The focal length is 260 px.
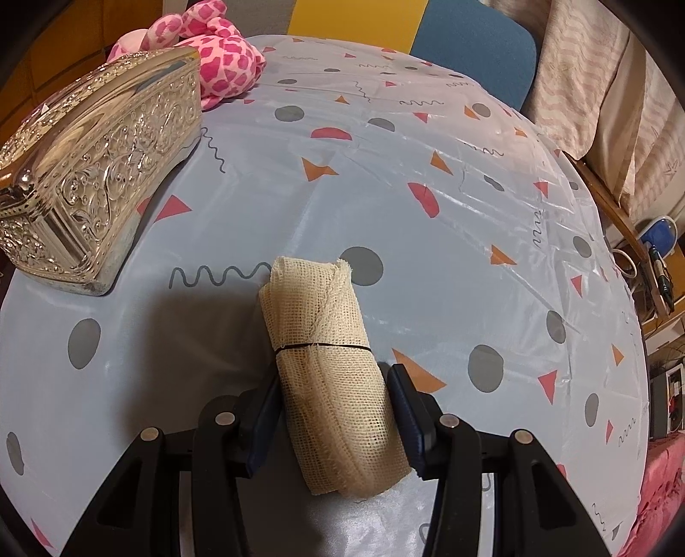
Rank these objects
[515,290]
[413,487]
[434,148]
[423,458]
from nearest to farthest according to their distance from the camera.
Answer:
[423,458]
[413,487]
[515,290]
[434,148]

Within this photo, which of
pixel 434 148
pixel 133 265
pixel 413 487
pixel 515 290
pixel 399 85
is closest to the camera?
pixel 413 487

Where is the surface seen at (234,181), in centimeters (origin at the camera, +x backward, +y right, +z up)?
(-17.0, -7.6, 8.7)

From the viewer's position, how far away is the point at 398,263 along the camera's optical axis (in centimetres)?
16.3

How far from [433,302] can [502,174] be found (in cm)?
23.2

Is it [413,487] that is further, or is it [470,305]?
[470,305]

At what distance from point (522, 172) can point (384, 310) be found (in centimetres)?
29.4

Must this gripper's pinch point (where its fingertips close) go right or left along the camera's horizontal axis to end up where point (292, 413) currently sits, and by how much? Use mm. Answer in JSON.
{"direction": "left", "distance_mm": 19}

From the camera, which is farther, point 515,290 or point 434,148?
point 434,148

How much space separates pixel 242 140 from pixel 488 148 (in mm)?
301

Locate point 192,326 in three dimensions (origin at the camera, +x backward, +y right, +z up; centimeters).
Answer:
(-12.0, -7.4, -1.4)

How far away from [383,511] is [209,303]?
0.450 feet

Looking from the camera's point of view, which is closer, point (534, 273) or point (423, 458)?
point (423, 458)

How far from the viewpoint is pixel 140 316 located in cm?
11.5

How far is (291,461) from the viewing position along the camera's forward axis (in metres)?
0.101

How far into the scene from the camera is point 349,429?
3.50 inches

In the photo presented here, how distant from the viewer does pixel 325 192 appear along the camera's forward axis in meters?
0.179

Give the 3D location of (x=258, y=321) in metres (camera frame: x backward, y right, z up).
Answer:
(-0.129, -0.040, -0.011)

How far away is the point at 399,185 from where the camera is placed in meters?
0.199

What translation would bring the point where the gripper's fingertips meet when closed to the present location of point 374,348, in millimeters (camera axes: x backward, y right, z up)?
(-5, 18, 11)

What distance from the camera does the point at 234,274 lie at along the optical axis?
13.8cm

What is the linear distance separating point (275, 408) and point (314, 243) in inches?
3.95

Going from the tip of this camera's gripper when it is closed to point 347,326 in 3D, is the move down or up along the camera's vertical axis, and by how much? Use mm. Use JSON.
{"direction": "up", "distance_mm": 25}

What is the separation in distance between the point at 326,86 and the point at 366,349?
0.387m

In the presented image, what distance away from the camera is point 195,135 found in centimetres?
16.6

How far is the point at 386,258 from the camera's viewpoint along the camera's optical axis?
0.163 metres

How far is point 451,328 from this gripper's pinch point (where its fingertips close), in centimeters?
7.4
